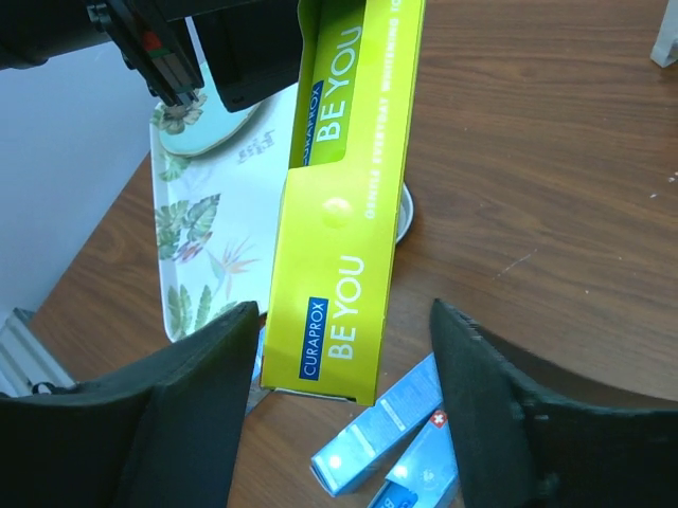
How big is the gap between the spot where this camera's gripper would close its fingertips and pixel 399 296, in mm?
245

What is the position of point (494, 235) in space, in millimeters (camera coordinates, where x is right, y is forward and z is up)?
(132, 376, 23)

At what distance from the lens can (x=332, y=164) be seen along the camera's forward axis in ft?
0.374

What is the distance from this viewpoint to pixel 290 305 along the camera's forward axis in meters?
0.110

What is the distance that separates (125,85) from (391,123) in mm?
661

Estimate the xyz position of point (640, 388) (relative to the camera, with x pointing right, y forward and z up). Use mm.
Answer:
(205, 288, -90)

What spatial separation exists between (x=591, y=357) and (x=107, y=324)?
0.541 meters

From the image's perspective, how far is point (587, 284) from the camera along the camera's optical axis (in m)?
0.329

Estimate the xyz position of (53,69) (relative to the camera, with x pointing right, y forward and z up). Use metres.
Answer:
(-0.394, 0.552, 0.257)

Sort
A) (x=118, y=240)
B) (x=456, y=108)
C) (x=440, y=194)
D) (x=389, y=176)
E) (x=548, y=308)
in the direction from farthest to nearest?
(x=118, y=240)
(x=456, y=108)
(x=440, y=194)
(x=548, y=308)
(x=389, y=176)

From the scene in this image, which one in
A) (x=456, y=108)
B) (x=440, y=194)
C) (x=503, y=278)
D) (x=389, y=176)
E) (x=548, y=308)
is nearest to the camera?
(x=389, y=176)

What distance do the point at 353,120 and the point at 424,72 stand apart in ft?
1.393

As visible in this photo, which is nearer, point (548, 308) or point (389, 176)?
point (389, 176)

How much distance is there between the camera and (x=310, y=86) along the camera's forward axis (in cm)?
13.4

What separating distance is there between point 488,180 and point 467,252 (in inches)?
3.05

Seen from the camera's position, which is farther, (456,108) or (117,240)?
(117,240)

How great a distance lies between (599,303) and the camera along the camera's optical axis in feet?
1.049

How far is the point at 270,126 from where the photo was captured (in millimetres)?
548

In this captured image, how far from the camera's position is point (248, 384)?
0.133 meters

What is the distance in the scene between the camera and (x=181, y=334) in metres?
0.465

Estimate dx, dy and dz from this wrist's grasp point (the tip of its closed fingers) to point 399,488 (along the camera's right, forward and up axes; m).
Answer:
(0.039, 0.148, -0.146)

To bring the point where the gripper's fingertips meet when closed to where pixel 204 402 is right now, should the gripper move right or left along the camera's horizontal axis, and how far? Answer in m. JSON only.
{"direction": "left", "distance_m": 0.031}

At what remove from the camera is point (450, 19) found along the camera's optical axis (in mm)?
506

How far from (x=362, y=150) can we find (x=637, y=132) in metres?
0.361

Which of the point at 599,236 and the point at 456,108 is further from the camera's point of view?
the point at 456,108

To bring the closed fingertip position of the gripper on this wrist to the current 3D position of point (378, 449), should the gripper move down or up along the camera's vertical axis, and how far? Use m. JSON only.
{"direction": "down", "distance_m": 0.122}

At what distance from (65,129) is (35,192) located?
9.9 cm
